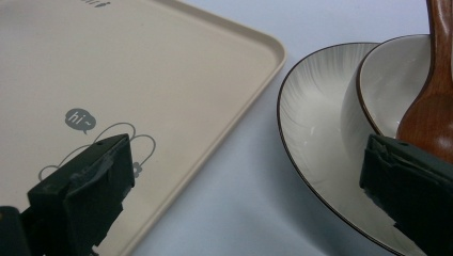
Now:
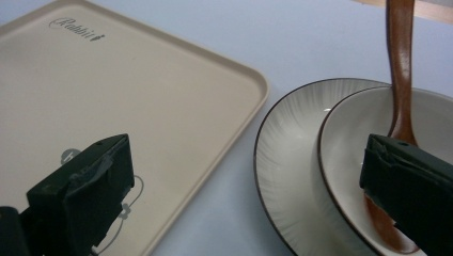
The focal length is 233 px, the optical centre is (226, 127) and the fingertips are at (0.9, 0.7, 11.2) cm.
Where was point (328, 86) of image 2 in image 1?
[349, 50]
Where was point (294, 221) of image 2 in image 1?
[323, 178]
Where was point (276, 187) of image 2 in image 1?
[302, 147]
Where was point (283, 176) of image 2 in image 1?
[307, 137]
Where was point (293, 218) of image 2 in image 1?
[322, 175]
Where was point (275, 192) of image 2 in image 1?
[301, 151]
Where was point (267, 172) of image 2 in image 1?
[292, 132]
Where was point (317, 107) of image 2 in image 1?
[337, 70]
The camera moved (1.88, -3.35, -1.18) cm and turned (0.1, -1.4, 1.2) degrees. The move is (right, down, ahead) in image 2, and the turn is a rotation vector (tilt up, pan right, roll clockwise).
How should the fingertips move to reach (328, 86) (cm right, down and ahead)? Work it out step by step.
Same point in image 1: (349, 50)
Lens distortion: small
Corrected for the turn = (349, 50) rotated by (-0.1, 1.4, -1.2) degrees = (355, 47)
Disparity in y = 47 − 86 = -39 px
Pixels from centre = 47 − 127 = -80 px
Depth = (focal length × move down − pixels from centre × move ahead) ÷ disparity = (233 × (-3.35) − (-80) × (-1.18)) ÷ (-39) = (-780.55 − 94.4) ÷ (-39) = -874.95 ÷ (-39) = 22.4 cm
Right of the camera = (x − centre x) × depth ÷ focal length = (328 − 226) × 22.4 ÷ 233 = 9.8 cm
Down from the camera = (y − centre y) × depth ÷ focal length = (86 − 127) × 22.4 ÷ 233 = -3.9 cm
Offset = (right, down, depth) − fingertips = (9.8, -3.9, 22.4) − (0.9, 0.7, 11.2) = (8.9, -4.6, 11.2) cm
Is that point where the fingertips would close? no
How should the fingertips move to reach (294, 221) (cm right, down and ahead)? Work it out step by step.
Same point in image 1: (323, 178)
Lens distortion: small
Corrected for the turn = (323, 178) rotated by (-0.1, 1.4, -1.2) degrees = (331, 177)
Disparity in y = 177 − 221 = -44 px
Pixels from centre = 177 − 127 = 50 px
Depth = (focal length × move down − pixels from centre × move ahead) ÷ disparity = (233 × (-3.35) − 50 × (-1.18)) ÷ (-44) = (-780.55 − (-59)) ÷ (-44) = -721.55 ÷ (-44) = 16.4 cm
Right of the camera = (x − centre x) × depth ÷ focal length = (294 − 226) × 16.4 ÷ 233 = 4.8 cm
Down from the camera = (y − centre y) × depth ÷ focal length = (221 − 127) × 16.4 ÷ 233 = 6.6 cm
Offset = (right, down, depth) − fingertips = (4.8, 6.6, 16.4) − (0.9, 0.7, 11.2) = (3.9, 5.9, 5.2) cm
Is that point where the fingertips would close? no
